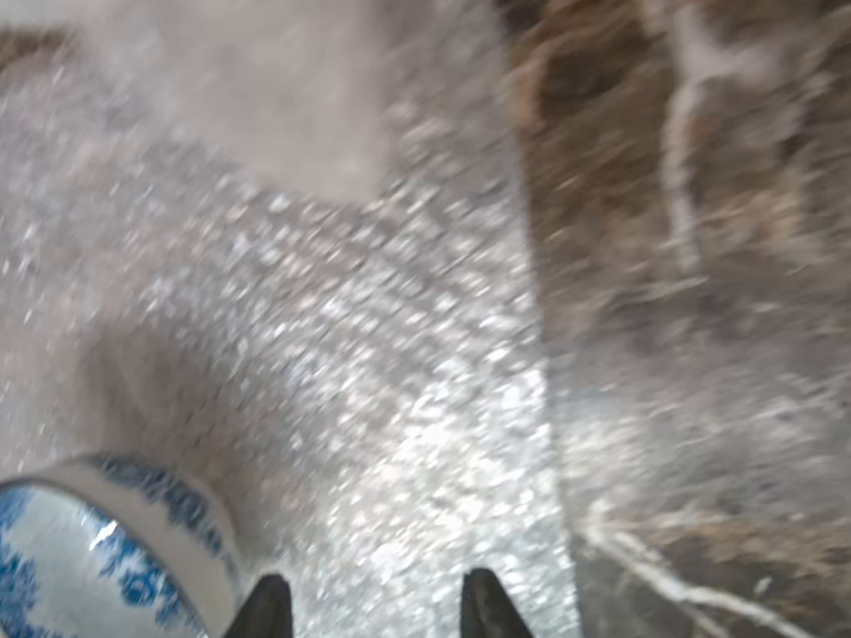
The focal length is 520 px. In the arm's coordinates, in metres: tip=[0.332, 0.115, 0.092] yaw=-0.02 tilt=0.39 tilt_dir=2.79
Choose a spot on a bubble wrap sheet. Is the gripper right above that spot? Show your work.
Bubble wrap sheet: at (205, 322)
Going straight down, the gripper lands at: (470, 389)
Offset right in the image ≈ -0.102 m
Offset up in the image ≈ 0.007 m
Image right, in the arm's axes = (cos(yaw), sin(yaw)) = (cos(-0.02), sin(-0.02)) = (1.000, -0.020)
Image up, in the arm's axes = (-sin(yaw), cos(yaw)) = (0.020, 1.000)
Move = offset right * image right + offset up * image up = -0.102 * (1.000, -0.020) + 0.007 * (0.020, 1.000) = (-0.102, 0.009) m
Target = tip + move = (0.332, 0.115) + (-0.102, 0.009) = (0.230, 0.124) m
Length of the move = sqrt((-0.102)^2 + 0.009^2) = 0.102 m
Lined up (within 0.02 m)? 0.102 >= 0.02, so no
